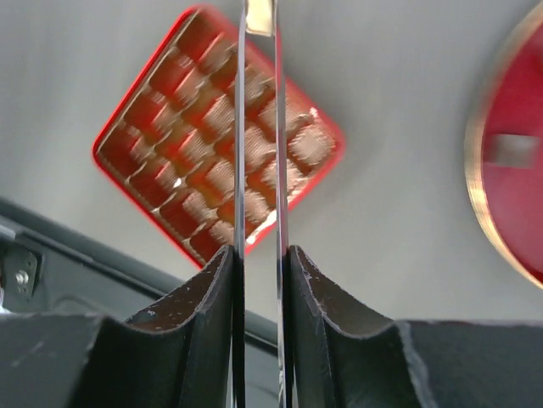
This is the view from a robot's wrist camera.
Determine whether the surface at x=421, y=99 is located at a distance greater than 20 cm from the camera.
(1) Yes (2) No
Answer:
1
If I'm looking through this camera, how far away is the surface at x=396, y=245?
(1) 33.5 cm (2) 20.5 cm (3) 90.0 cm (4) 54.9 cm
Answer:
1
In this picture, how far from the camera is the surface at x=305, y=261?
(1) 3.3 cm (2) 12.1 cm (3) 6.3 cm
Answer:
2
